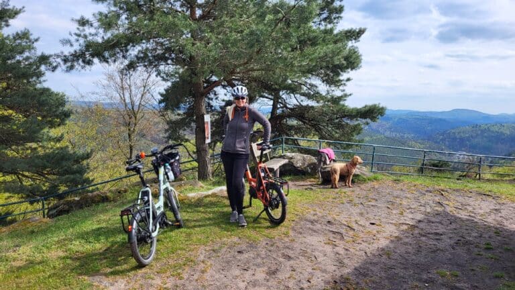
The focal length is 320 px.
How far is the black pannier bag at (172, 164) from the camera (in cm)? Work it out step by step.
Edges: (171, 151), (173, 180)
True size ~ 42.6 cm
Apparent size = sqrt((173 - 171)**2 + (180 - 151)**2) = 29 px
Depth = focal length * true size / apparent size = 320 * 42.6 / 29 = 470.1 cm
